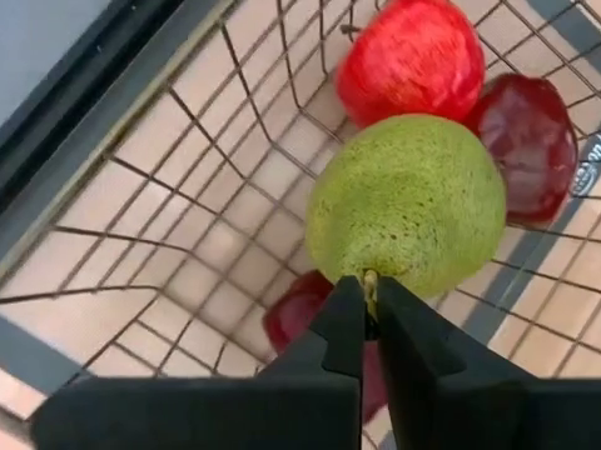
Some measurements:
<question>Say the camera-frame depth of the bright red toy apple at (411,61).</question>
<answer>approx. 19.3 cm</answer>
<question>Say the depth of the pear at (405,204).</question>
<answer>approx. 12.0 cm</answer>
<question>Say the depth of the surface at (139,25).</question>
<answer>approx. 23.3 cm</answer>
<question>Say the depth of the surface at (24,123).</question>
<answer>approx. 22.4 cm</answer>
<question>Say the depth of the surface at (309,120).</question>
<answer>approx. 26.0 cm</answer>
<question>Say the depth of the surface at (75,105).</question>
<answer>approx. 23.1 cm</answer>
